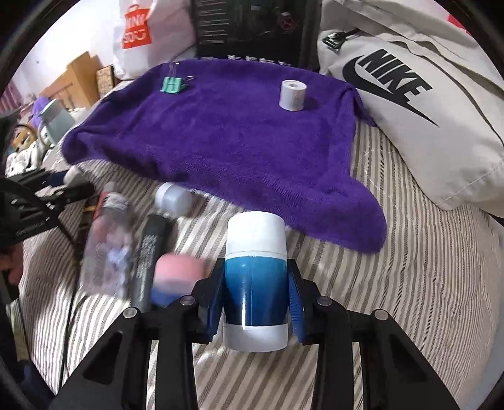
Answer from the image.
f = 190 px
Based on this photo, what's the distance between the pink-and-blue container seen at (x=176, y=278) and the small white jar seen at (x=173, y=199)? Round it.
Answer: about 2 in
closer one? the blue-and-white bottle seen at (x=255, y=278) / the pink-and-blue container seen at (x=176, y=278)
Answer: the blue-and-white bottle
Estimate the distance between the camera and the small white jar seen at (x=173, y=199). Round it.
Answer: about 5 in
